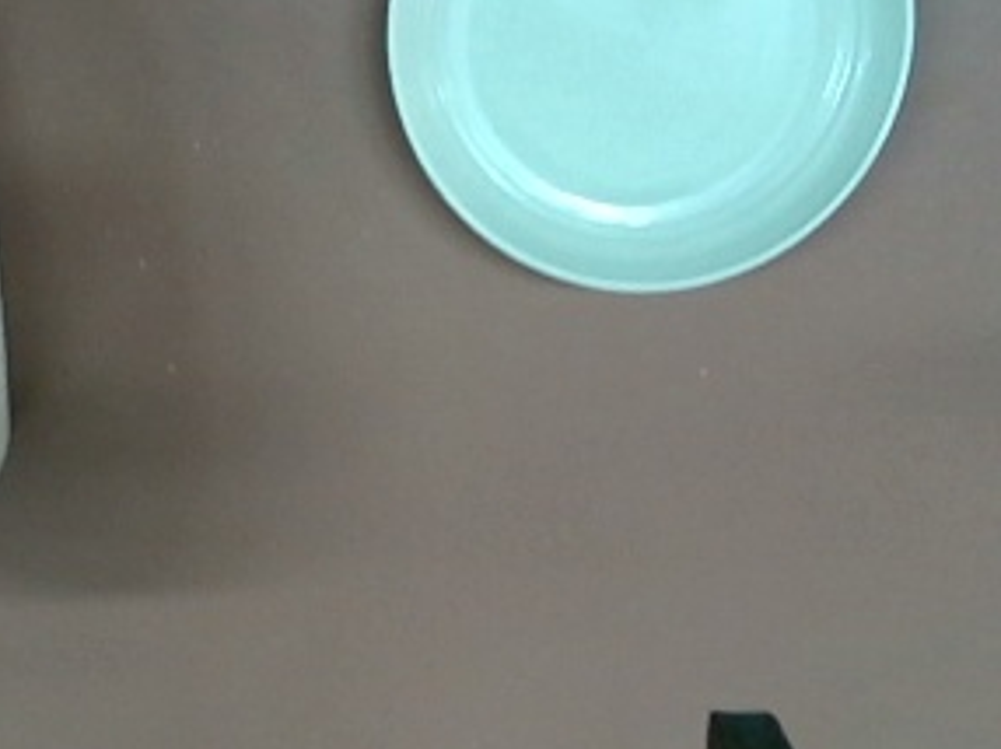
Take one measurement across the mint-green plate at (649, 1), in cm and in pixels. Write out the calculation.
Physical size ≈ 19.8 cm
Edges: (390, 24), (911, 24)
Size in the image = 911 − 390 = 521 px
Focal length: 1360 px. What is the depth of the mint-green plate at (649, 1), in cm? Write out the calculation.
Depth = focal length × physical size ÷ size in the image = 1360 × 19.8 ÷ 521 = 51.7 cm
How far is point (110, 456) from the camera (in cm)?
57.4
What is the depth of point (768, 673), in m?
0.59
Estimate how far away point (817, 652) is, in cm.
59.2
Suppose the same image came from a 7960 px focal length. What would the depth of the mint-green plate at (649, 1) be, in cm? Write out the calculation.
Depth = focal length × physical size ÷ size in the image = 7960 × 19.8 ÷ 521 = 302.5 cm
